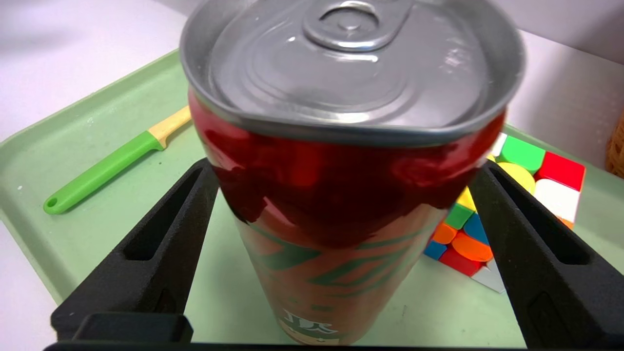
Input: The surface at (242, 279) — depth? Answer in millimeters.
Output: 176mm
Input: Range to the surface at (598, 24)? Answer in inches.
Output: 11.4in
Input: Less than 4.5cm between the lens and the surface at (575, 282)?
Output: No
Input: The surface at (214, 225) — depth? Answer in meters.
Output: 0.194m
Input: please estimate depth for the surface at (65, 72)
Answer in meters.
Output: 0.286m
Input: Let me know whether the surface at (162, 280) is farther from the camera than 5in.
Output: No
